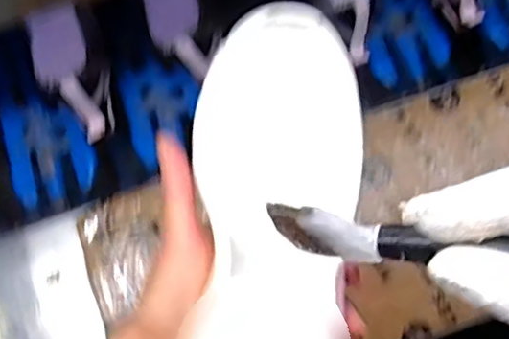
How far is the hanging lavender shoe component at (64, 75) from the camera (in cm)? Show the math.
Endpoints: (36, 10), (104, 137)
Real size ≈ 14.7 cm
Apparent size = sqrt((104 - 36)^2 + (137 - 10)^2) = 144 px
Focal length ≈ 620 px
Distance from the camera = focal length * real size / apparent size = 620 * 14.7 / 144 = 63.3 cm
